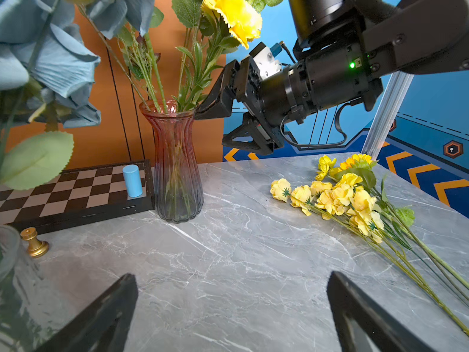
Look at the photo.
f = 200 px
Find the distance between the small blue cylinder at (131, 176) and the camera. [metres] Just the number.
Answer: 0.394
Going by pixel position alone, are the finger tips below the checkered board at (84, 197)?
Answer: yes
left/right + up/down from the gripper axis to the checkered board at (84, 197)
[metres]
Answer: 0.304 to the left, 0.142 down
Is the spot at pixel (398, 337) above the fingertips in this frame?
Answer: no
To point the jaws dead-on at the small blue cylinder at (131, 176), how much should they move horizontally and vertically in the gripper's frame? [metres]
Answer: 0.201 to the left, 0.101 down
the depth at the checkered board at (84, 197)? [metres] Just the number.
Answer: 0.405
